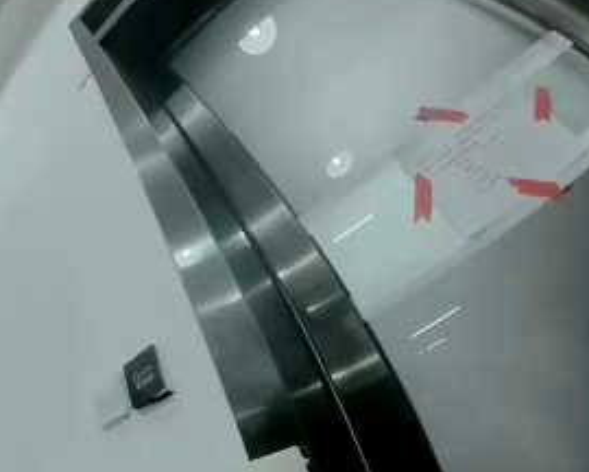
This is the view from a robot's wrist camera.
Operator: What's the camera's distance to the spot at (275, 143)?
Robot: Somewhere near 84.2 cm.
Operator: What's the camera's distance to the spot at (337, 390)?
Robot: Somewhere near 53.0 cm.
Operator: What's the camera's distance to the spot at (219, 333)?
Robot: Somewhere near 41.8 cm.
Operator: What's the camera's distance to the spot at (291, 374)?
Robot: Somewhere near 38.9 cm.
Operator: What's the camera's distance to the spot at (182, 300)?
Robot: Somewhere near 52.7 cm.
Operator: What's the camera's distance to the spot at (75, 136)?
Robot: Somewhere near 105.0 cm.
